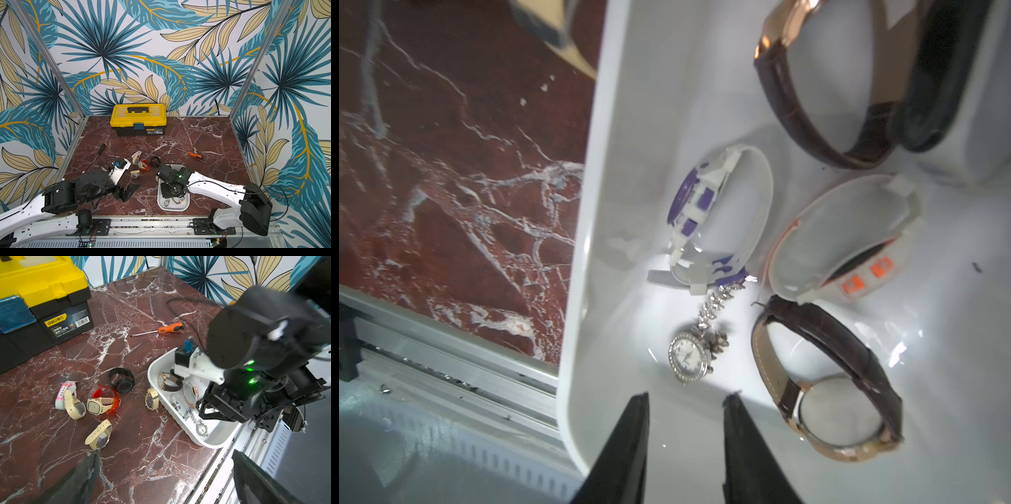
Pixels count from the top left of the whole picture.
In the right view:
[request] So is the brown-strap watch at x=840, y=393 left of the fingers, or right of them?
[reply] Right
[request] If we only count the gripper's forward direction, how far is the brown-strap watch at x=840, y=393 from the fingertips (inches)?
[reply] 1.5 inches
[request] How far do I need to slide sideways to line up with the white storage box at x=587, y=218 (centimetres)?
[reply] 3.0 centimetres left
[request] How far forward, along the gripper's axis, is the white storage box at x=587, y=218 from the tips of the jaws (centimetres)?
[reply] 2.0 centimetres
